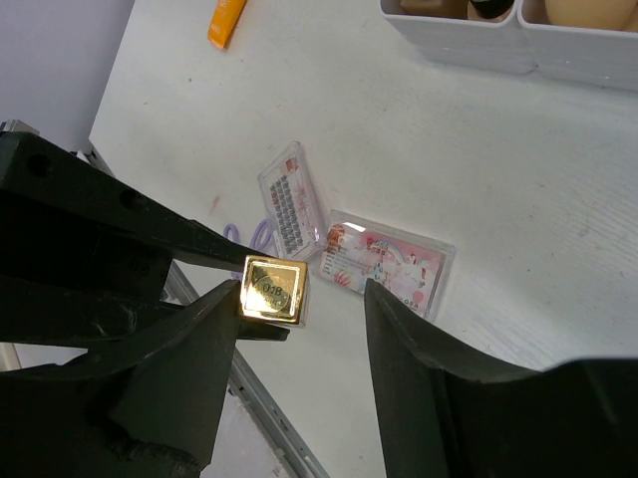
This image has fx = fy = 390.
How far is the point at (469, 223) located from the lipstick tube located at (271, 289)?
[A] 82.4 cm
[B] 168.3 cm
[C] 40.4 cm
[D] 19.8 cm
[D] 19.8 cm
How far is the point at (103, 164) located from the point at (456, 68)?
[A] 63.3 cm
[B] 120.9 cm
[A] 63.3 cm
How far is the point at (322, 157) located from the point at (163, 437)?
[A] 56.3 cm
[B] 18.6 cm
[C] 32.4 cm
[C] 32.4 cm
